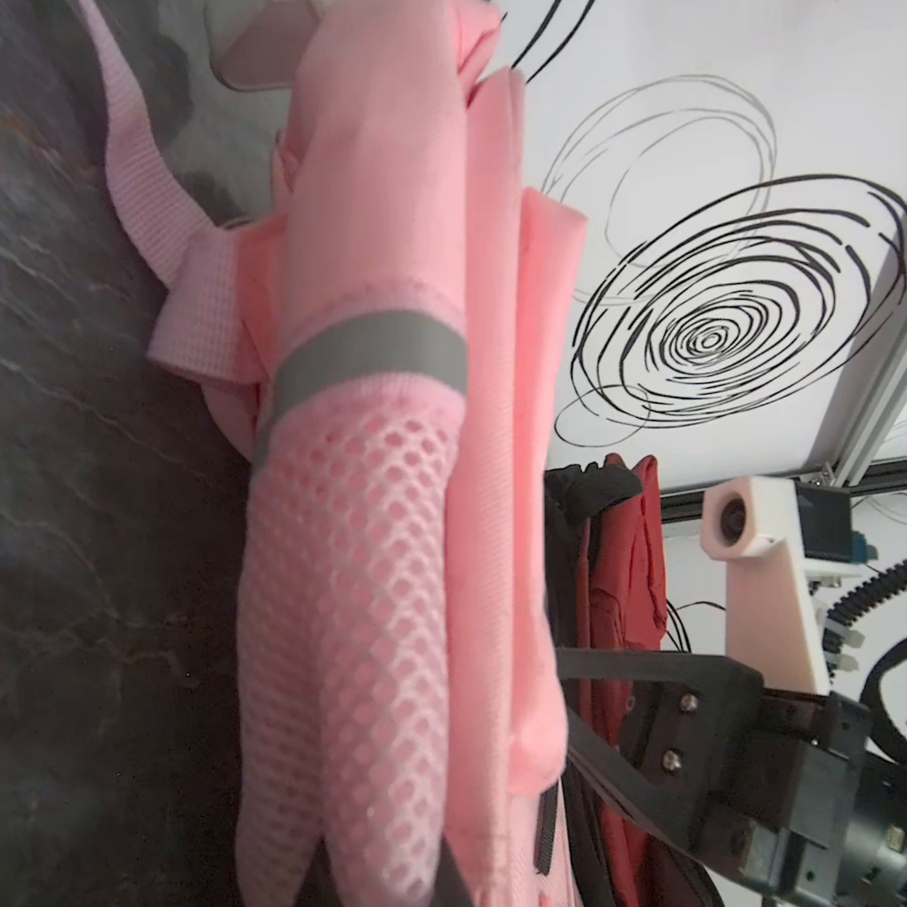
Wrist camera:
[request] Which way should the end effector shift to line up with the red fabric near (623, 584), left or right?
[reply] Right.
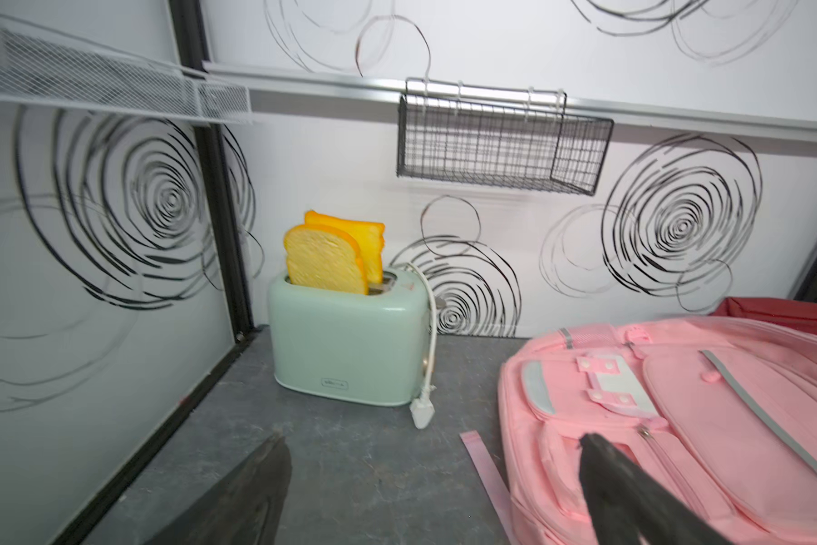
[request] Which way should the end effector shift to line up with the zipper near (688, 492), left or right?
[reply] Right.
